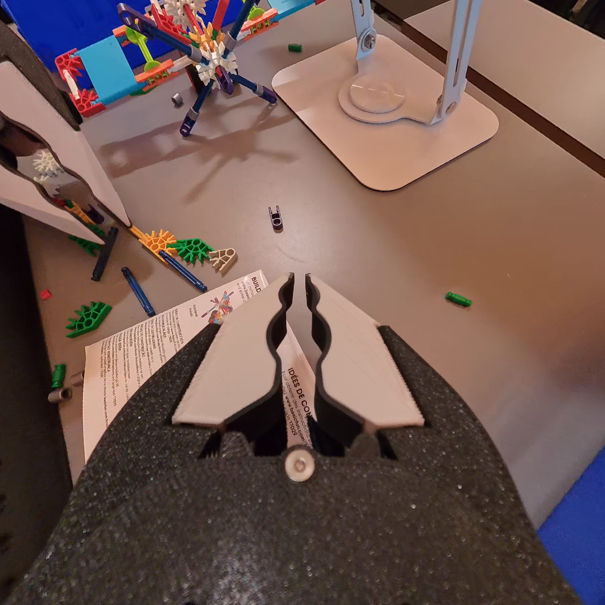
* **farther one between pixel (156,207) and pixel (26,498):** pixel (156,207)
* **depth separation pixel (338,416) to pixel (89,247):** 6.4 in
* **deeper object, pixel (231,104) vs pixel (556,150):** pixel (231,104)
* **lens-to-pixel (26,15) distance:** 10.1 in
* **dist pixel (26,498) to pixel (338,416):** 8.5 in
